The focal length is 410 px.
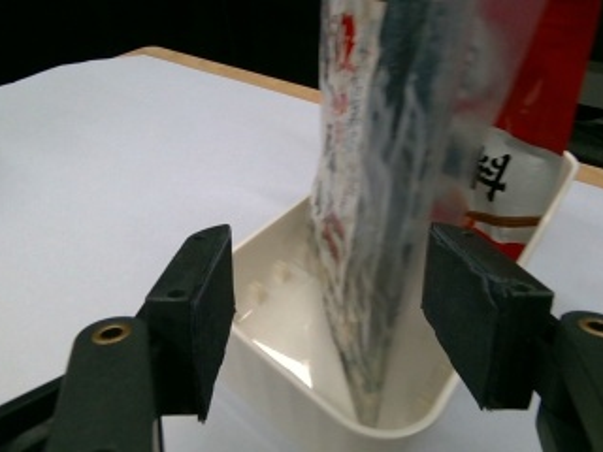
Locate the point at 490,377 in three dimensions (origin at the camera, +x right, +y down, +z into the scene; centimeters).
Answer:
(3.4, 2.7, 7.4)

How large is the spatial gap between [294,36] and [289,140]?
1.369m

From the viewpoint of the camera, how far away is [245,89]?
564mm

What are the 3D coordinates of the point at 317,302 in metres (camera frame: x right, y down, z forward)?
(0.011, 0.052, 0.281)

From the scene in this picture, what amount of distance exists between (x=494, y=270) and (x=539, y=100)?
0.461 feet

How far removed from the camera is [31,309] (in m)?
0.281

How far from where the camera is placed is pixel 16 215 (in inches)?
14.15

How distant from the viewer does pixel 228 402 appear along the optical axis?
23.2cm

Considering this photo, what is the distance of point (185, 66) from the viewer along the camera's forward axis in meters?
0.631

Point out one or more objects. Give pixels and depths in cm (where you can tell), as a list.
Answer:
- white-covered table (57,189): 38.9 cm
- clear snack bag (400,189)
- white tray (279,364)

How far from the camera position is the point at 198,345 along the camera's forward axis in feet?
0.234

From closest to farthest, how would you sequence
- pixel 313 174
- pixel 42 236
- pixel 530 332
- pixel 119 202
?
pixel 530 332 → pixel 42 236 → pixel 119 202 → pixel 313 174

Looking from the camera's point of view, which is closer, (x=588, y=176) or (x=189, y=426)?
(x=189, y=426)

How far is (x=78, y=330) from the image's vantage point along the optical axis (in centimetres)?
26.9

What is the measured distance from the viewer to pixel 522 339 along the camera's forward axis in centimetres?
7.1

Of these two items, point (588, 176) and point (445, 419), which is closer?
point (445, 419)

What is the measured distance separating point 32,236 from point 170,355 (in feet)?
1.105

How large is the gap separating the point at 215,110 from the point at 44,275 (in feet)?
0.960
